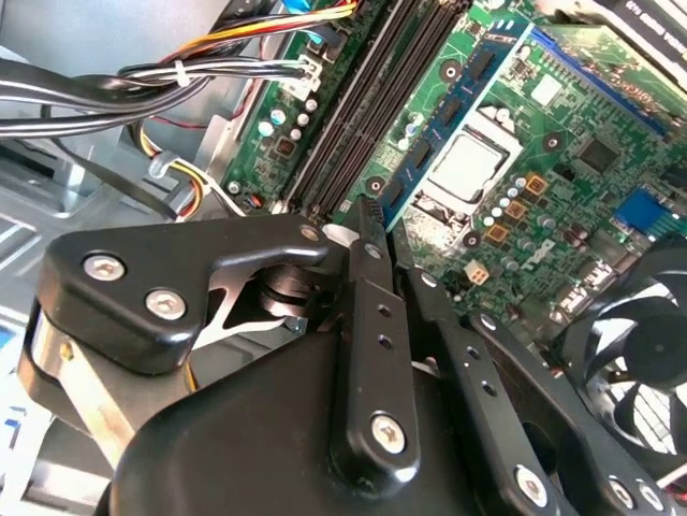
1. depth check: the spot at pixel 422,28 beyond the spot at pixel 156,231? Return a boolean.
True
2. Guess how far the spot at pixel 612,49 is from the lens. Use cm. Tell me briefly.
Close to 16.6cm.
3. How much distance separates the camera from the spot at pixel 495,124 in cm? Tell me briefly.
Approximately 23.6cm.
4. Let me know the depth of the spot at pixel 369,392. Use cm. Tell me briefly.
It's about 7.2cm away.
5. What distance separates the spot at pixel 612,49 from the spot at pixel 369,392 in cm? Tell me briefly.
roughly 17.3cm
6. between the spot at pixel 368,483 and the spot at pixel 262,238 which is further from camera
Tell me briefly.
The spot at pixel 262,238 is further away.
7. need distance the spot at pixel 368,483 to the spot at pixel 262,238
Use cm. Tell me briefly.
They're about 6.2cm apart.
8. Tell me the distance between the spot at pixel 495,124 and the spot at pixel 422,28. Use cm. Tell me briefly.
Close to 6.5cm.
